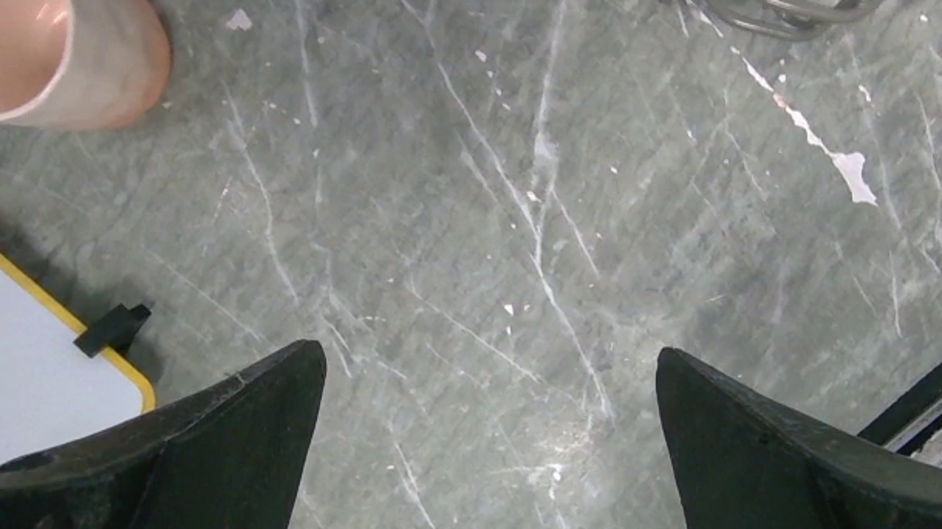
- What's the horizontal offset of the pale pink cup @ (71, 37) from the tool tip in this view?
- That's 18.1 cm left.
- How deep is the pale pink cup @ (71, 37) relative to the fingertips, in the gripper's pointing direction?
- Estimated 15.7 cm.
